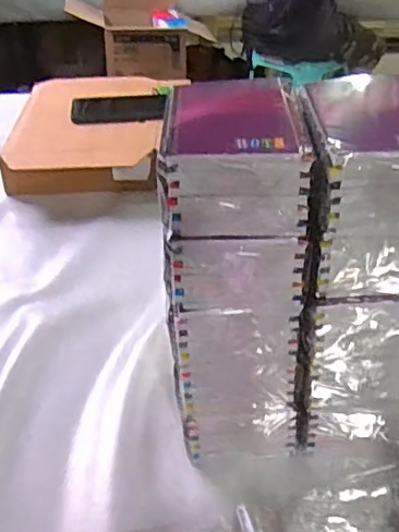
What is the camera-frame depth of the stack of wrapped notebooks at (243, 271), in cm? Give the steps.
Edges: (234, 80), (234, 452)
Physical size across the line of sight ~ 28.8 cm
Size in the image = 452 - 80 = 372 px
Focal length ~ 610 px
Distance = focal length * physical size / size in the image = 610 * 28.8 / 372 = 47.2 cm
